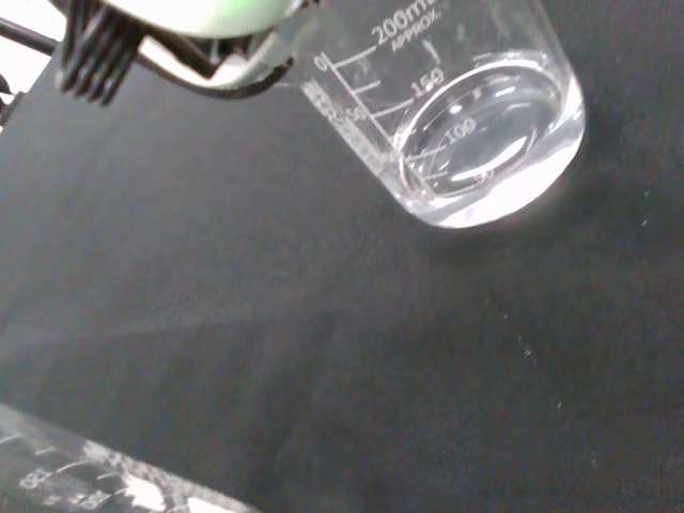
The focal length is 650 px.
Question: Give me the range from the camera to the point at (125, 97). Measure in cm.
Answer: 46.2 cm.

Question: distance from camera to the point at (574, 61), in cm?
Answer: 21.6 cm.

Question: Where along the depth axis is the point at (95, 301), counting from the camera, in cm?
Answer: 31.9 cm.

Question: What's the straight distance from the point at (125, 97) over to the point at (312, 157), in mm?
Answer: 241 mm.

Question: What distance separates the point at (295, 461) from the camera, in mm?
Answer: 191 mm.

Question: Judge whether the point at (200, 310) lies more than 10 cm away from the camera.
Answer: Yes.

